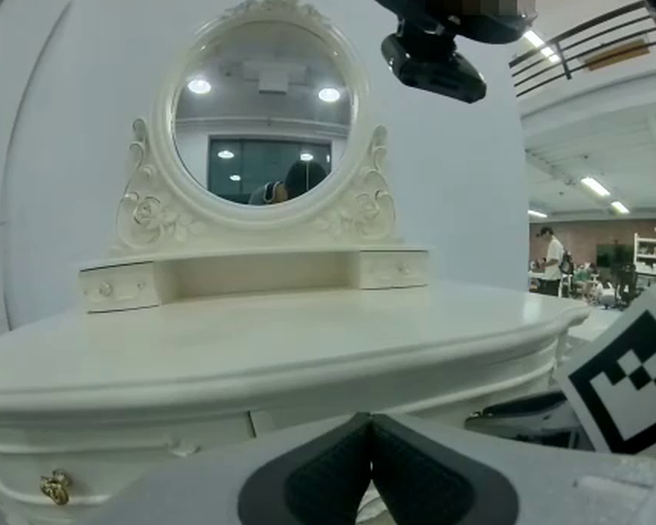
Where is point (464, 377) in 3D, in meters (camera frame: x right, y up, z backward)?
(0.110, -0.092, -0.151)

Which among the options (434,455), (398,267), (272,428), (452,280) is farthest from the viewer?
(452,280)

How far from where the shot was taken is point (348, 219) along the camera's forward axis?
1.748 feet

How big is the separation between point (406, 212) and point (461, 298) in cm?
32.3

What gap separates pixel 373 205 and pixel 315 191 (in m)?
0.138

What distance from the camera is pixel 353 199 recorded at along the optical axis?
53.4 cm

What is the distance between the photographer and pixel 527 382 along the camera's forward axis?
6.29 inches

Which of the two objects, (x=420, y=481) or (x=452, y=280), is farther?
(x=452, y=280)

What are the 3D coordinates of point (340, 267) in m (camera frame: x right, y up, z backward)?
(0.025, -0.010, -0.460)

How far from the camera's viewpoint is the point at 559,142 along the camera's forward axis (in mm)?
2249

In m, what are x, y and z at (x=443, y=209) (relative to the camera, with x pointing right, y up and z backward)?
(0.324, 0.161, -0.613)

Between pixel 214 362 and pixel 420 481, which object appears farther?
pixel 214 362

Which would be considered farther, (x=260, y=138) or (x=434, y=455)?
(x=260, y=138)

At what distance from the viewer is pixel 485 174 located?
0.665 m

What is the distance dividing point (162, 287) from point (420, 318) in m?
0.420

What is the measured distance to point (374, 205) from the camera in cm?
54.2

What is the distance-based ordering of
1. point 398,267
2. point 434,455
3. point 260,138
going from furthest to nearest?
point 260,138, point 398,267, point 434,455

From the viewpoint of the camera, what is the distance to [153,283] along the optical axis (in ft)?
1.173

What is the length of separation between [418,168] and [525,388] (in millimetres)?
585

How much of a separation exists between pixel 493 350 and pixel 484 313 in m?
0.083

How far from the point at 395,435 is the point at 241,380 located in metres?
0.096

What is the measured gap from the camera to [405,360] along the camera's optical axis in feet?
0.465

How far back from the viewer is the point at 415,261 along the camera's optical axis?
1.464 ft
